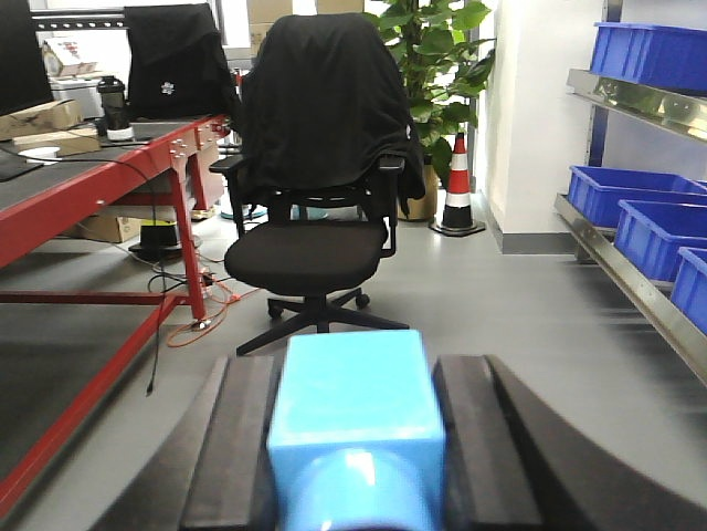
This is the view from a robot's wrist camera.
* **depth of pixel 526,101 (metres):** 2.6
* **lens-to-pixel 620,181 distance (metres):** 2.3
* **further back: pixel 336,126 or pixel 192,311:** pixel 192,311
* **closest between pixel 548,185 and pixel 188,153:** pixel 188,153
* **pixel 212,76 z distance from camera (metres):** 2.4
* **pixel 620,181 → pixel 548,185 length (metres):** 0.4
